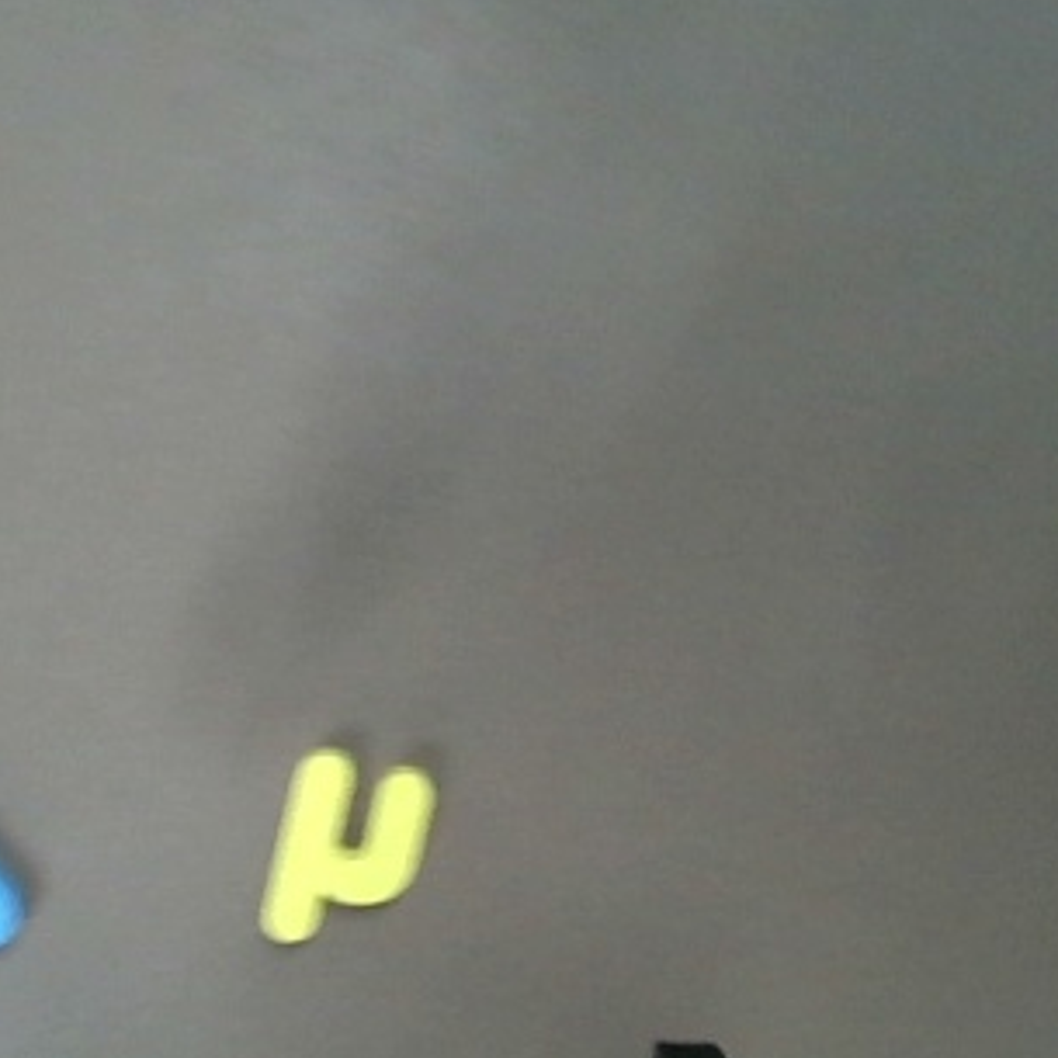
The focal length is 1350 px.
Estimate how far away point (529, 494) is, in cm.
24.0
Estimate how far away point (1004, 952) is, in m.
0.243
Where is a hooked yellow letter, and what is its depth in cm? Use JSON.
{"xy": [317, 868], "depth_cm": 23.6}
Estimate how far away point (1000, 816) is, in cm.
24.2
